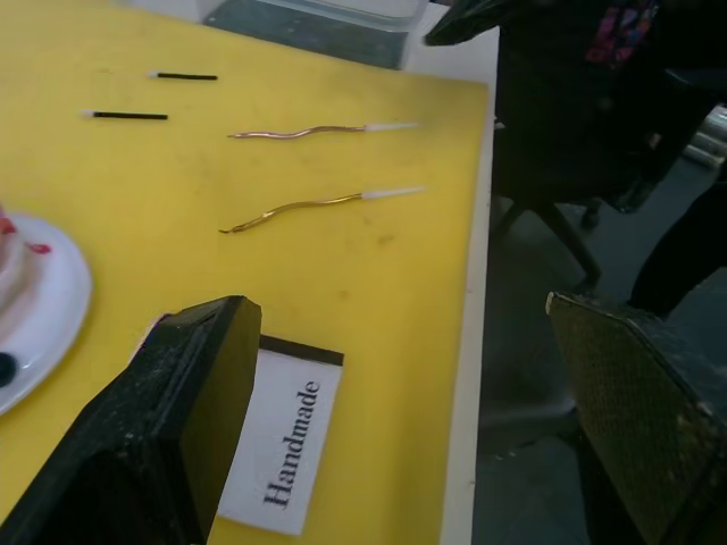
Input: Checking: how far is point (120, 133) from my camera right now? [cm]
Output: 28.9 centimeters
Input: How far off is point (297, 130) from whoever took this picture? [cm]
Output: 31.6 centimeters
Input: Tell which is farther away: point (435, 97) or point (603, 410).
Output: point (435, 97)
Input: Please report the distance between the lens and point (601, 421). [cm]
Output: 7.9 centimeters
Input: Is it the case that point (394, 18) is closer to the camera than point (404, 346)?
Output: nope
